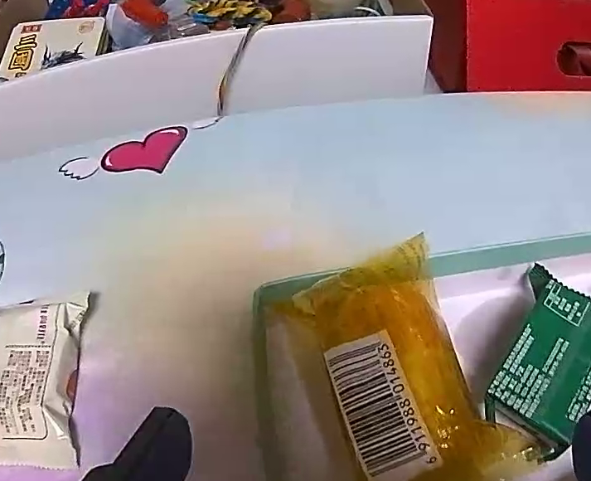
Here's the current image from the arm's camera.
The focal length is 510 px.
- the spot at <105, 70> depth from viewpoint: 34 centimeters
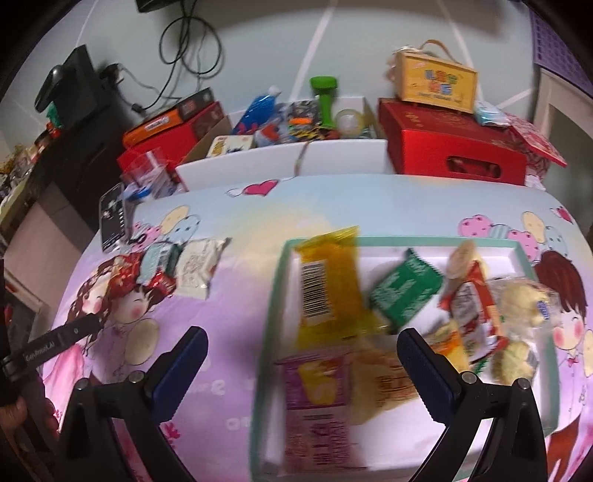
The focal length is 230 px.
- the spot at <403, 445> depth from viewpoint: 13 centimeters
